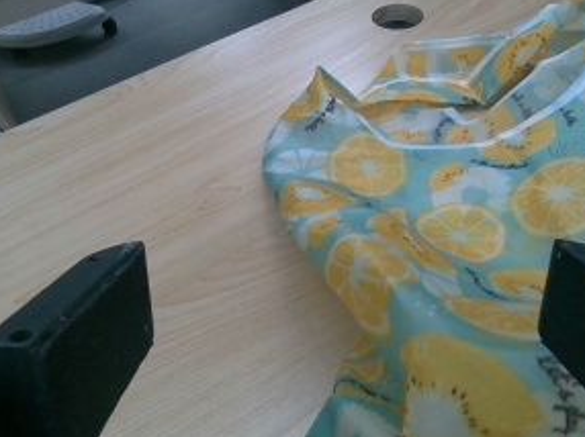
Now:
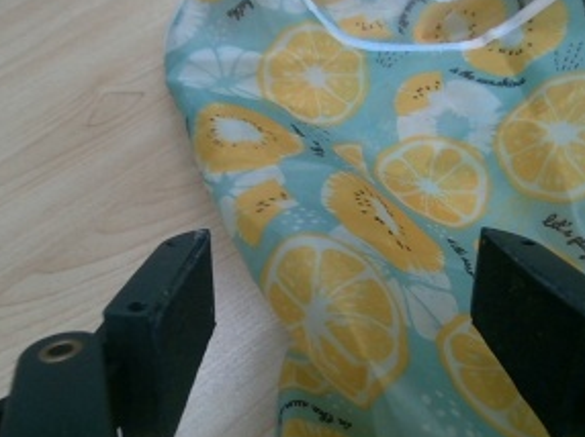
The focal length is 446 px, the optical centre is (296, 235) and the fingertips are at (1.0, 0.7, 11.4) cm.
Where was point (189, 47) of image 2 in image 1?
[278, 150]
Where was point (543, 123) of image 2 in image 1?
[544, 188]
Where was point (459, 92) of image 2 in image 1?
[478, 174]
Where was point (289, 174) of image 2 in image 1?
[345, 214]
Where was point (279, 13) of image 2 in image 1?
[341, 126]
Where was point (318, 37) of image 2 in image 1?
[369, 141]
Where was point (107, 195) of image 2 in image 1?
[210, 254]
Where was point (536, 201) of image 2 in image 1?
[545, 240]
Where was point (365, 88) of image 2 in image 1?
[405, 174]
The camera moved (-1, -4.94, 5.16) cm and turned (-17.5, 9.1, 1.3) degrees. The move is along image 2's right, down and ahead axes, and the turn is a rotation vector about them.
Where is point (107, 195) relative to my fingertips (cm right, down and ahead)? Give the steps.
Same point in image 1: (210, 254)
Lens distortion: small
Corrected for the turn = (210, 254) rotated by (17.5, -9.1, -1.3) degrees = (127, 115)
Shift in y = 115 − 195 = -80 px
Pixels from centre = 115 − 235 = -120 px
Depth = (focal length × move down − pixels from centre × move ahead) ÷ shift = (446 × (-4.94) − (-120) × 5.16) ÷ (-80) = (-2203.24 − (-619.2)) ÷ (-80) = -1584.04 ÷ (-80) = 19.8 cm
Right of the camera = (x − centre x) × depth ÷ focal length = (107 − 296) × 19.8 ÷ 446 = -8.4 cm
Down from the camera = (y − centre y) × depth ÷ focal length = (195 − 235) × 19.8 ÷ 446 = -1.8 cm
Offset = (right, down, depth) − fingertips = (-8.4, -1.8, 19.8) − (1.0, 0.7, 11.4) = (-9.4, -2.5, 8.4) cm
Between the fingers? no
